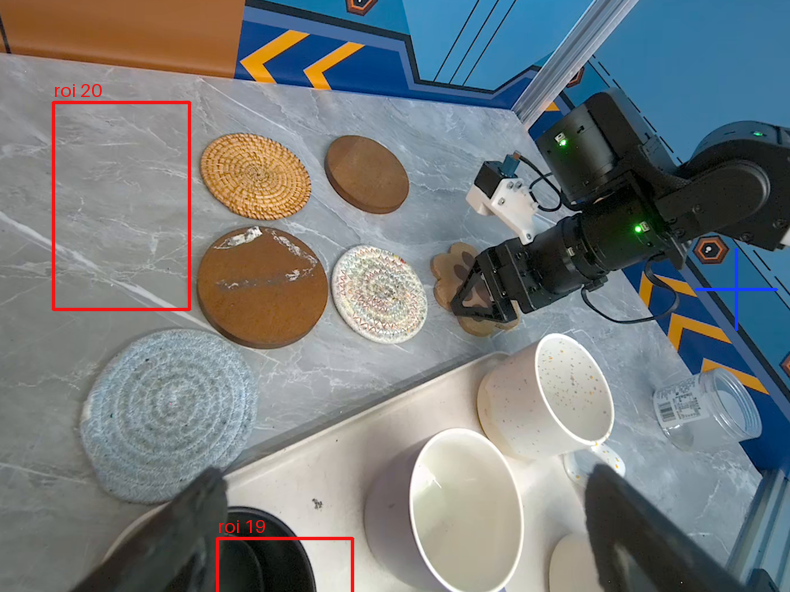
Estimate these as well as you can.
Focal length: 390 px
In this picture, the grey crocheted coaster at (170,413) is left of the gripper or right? Left.
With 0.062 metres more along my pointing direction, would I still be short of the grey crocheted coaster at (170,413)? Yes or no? Yes.
